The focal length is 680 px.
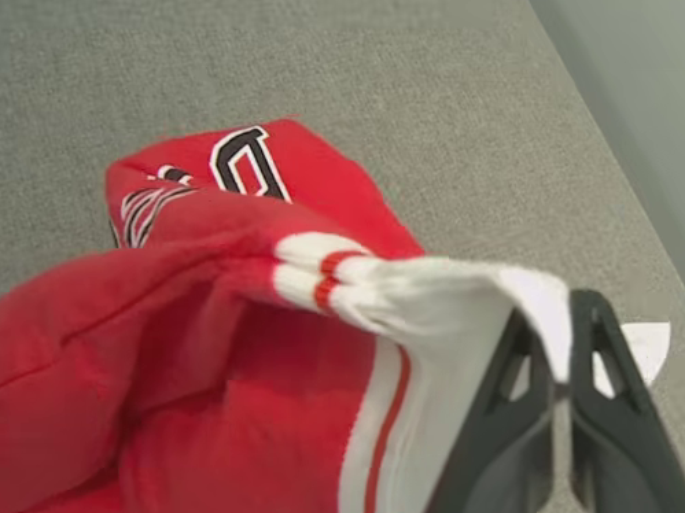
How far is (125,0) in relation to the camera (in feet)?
1.023

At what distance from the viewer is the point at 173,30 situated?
0.311m

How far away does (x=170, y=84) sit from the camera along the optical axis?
11.95 inches

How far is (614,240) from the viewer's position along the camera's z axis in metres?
0.325

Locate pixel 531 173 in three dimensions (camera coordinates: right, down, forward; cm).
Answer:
(9.4, -4.2, 33.0)

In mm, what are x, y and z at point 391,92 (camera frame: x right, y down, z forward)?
(23, -78, 326)

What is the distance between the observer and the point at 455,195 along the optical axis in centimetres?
31.4

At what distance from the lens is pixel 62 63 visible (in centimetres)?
29.7

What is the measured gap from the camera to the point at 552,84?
1.164ft

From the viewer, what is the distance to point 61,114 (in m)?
0.291

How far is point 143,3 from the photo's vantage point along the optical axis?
1.027 feet
